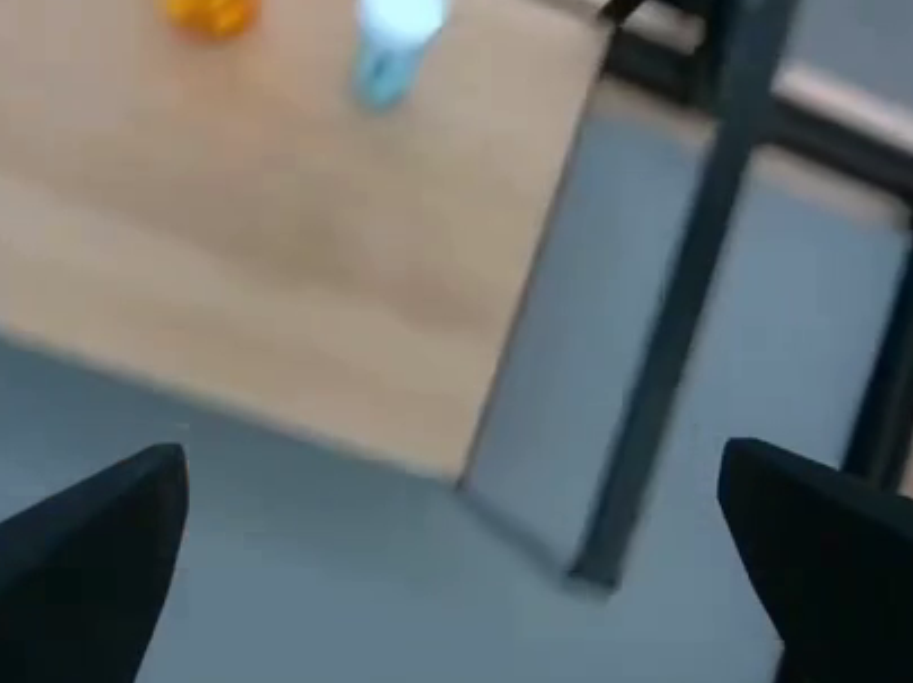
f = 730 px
(1) gripper to the wooden board at (x=122, y=190): go left or go right?
Solution: Left.
(2) What distance along the pointing axis separates the jaws from the wooden board at (x=122, y=190)?
Solution: About 7.1 inches.
(3) Is the fingertip distance to the white cap at (x=402, y=1) shorter than 3 inches? (yes/no)
Solution: No.
